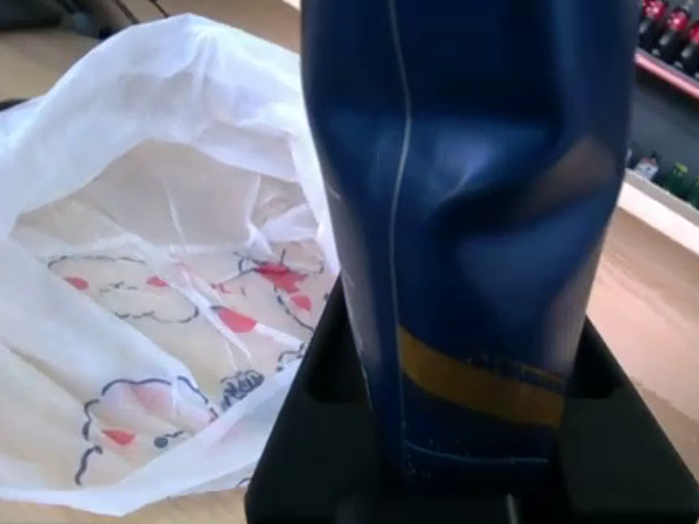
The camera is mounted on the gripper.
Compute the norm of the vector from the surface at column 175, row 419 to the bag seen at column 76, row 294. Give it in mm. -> Roughly 100 mm.
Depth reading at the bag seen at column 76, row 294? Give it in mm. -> It's roughly 317 mm from the lens.
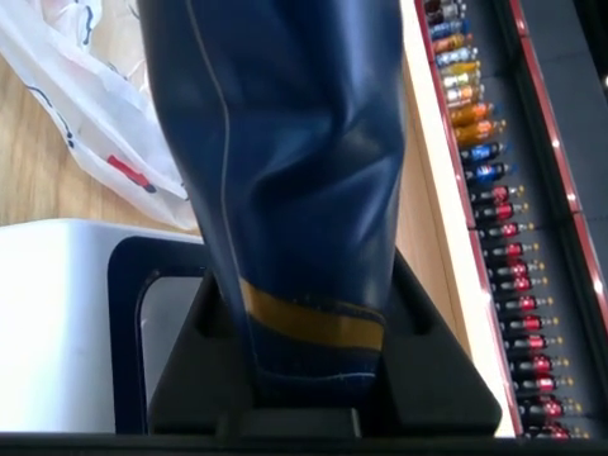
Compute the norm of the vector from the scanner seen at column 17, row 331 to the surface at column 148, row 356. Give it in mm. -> Roughly 32 mm.
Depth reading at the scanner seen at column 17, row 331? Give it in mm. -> It's roughly 90 mm from the lens.
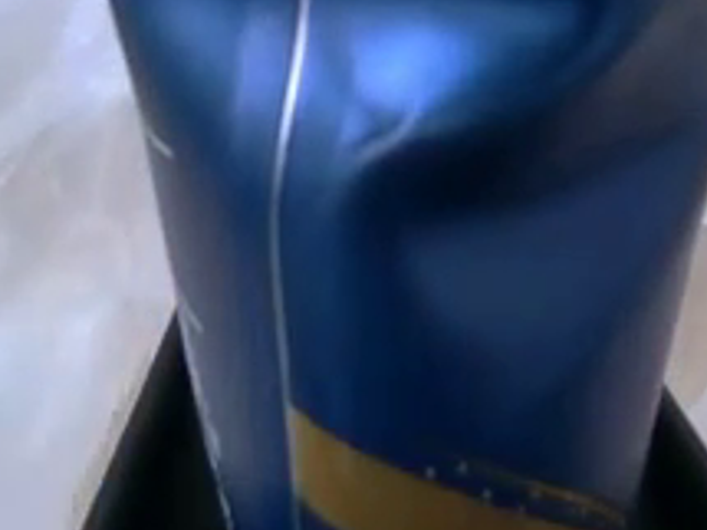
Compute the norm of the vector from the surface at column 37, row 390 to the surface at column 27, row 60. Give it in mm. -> Roughly 54 mm.
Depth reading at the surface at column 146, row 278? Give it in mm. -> It's roughly 201 mm from the lens.
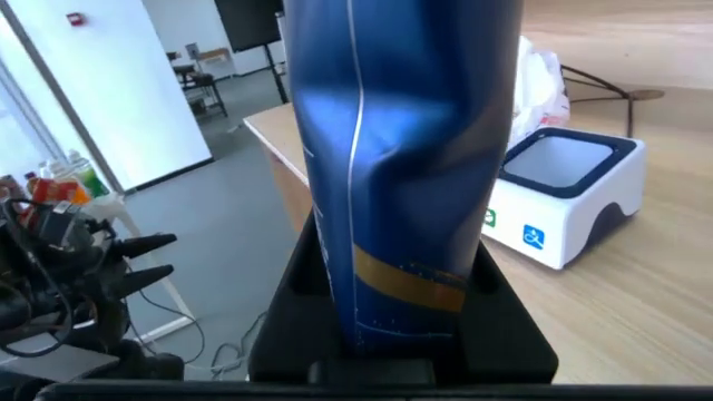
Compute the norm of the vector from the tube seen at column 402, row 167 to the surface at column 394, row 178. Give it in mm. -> Roughly 2 mm.
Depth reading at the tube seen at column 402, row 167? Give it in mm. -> It's roughly 49 mm from the lens.
